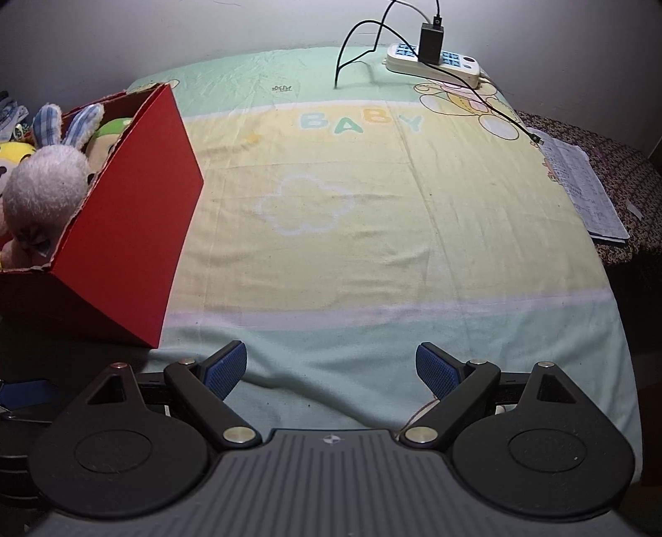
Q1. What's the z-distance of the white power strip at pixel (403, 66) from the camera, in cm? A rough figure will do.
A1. 43 cm

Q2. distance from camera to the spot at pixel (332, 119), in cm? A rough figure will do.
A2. 37 cm

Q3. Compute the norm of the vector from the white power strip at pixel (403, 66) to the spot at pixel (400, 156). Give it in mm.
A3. 240 mm

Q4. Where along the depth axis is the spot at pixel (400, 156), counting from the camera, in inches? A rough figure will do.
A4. 13 in

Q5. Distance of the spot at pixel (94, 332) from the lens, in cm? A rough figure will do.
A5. 19 cm

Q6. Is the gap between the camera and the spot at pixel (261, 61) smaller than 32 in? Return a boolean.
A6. True

